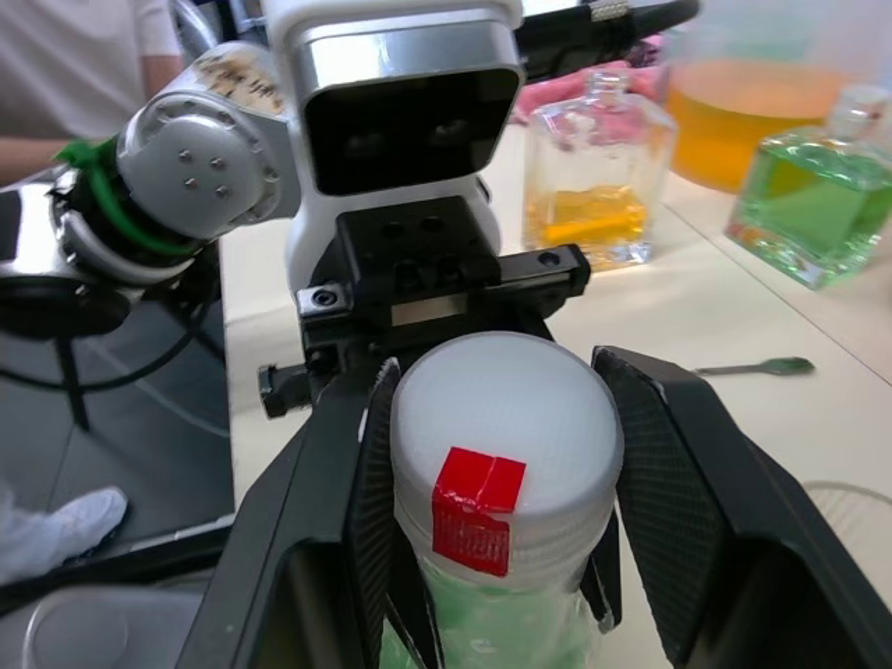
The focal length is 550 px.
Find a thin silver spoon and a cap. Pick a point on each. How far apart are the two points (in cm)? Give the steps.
Thin silver spoon: pixel (778, 365), depth ~ 35.3 cm
Cap: pixel (506, 435), depth ~ 8.1 cm
Difference in the image plane ~ 20.7 cm
Depth difference = 35.3 - 8.1 = 27.2 cm
Total distance = sqrt(difference in the image plane**2 + depth difference**2) = sqrt(20.7**2 + 27.2**2) = 34.2 cm
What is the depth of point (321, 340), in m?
0.130
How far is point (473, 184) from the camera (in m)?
0.143
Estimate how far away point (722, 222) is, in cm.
48.2
